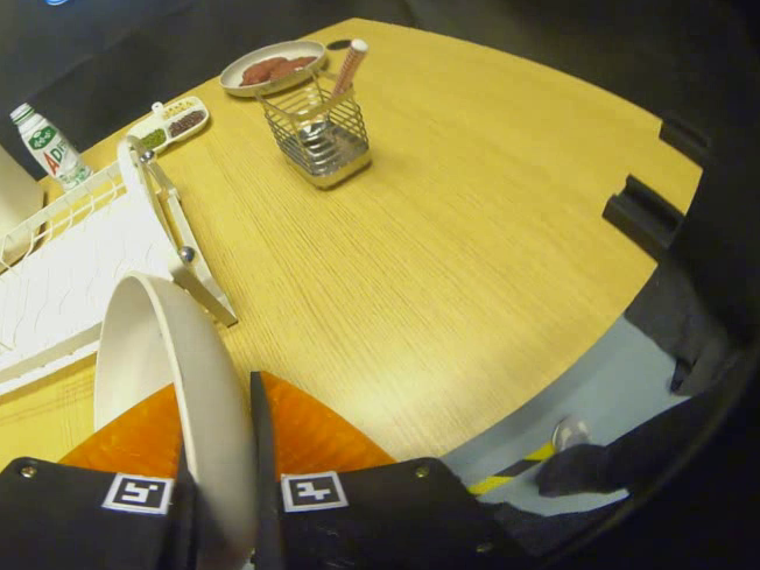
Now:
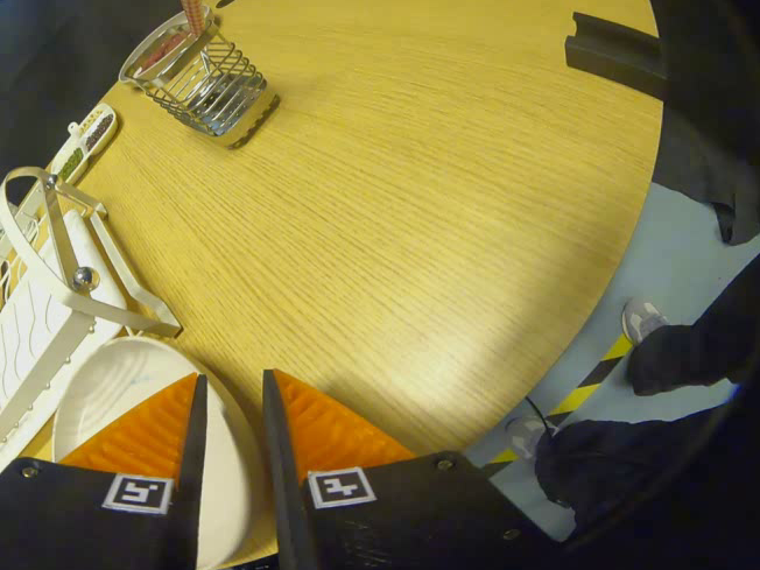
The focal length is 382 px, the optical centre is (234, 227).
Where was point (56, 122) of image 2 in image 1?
[141, 96]
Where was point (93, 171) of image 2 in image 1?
[171, 156]
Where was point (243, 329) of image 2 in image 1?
[294, 336]
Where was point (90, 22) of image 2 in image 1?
[208, 17]
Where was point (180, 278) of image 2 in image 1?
[245, 278]
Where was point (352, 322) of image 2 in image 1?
[383, 351]
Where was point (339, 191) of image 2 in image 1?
[401, 255]
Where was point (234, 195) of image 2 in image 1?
[313, 229]
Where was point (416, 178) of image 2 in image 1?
[460, 264]
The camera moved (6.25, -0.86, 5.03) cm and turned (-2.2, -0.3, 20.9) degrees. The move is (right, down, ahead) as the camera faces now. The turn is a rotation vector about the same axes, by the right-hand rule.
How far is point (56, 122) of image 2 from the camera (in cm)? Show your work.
Match in image 1: (141, 96)
Lens distortion: too large to triangulate
Estimated depth ≈ 76.6 cm
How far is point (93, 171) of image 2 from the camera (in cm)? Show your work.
Match in image 1: (171, 156)
Lens distortion: too large to triangulate
Estimated depth ≈ 51.1 cm
